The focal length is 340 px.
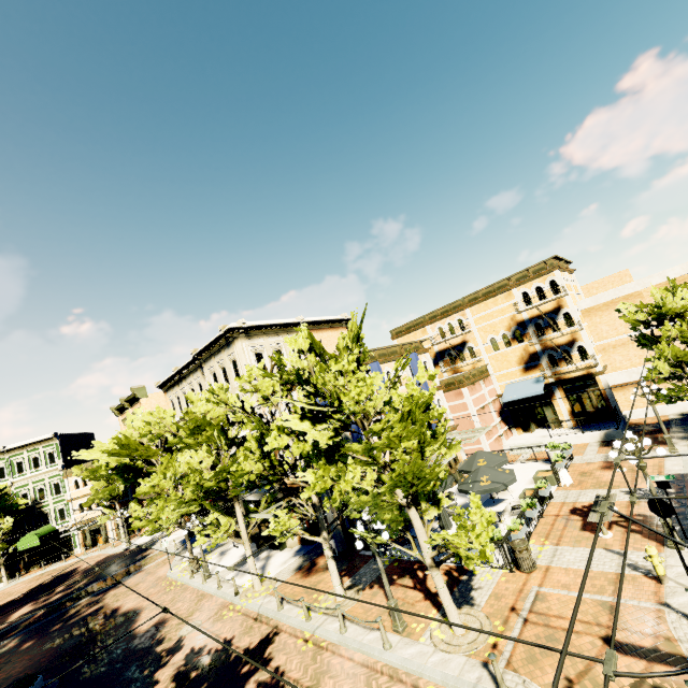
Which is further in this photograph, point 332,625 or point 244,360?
point 244,360

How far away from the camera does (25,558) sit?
128 ft

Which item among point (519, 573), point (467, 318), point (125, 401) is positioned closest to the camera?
point (519, 573)

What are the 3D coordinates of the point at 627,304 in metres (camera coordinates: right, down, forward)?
(15.84, -2.19, 19.23)

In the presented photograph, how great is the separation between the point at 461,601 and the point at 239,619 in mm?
9878

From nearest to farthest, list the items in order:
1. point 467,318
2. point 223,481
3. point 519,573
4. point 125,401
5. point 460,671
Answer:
point 460,671 < point 519,573 < point 223,481 < point 467,318 < point 125,401

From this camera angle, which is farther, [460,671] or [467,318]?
[467,318]

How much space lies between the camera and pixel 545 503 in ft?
52.6

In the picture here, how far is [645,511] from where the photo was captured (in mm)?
13172

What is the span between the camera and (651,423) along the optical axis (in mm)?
22203

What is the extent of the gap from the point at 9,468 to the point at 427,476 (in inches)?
2094

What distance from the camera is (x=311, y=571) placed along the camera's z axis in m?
17.1

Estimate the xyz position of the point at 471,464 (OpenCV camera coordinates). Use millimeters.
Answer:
(6770, 6427, 18281)

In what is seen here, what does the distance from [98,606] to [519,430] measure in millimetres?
31747

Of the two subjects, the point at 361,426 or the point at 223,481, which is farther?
the point at 223,481

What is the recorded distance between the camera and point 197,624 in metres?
15.8

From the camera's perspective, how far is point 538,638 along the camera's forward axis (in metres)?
9.17

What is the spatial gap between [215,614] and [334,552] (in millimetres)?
6126

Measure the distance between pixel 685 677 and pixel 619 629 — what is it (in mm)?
1466

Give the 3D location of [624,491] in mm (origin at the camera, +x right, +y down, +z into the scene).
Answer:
(12205, 6442, 14992)

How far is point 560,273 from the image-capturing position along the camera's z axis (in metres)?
24.5

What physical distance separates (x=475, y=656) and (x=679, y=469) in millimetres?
13290

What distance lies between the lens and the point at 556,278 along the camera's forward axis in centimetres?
2464
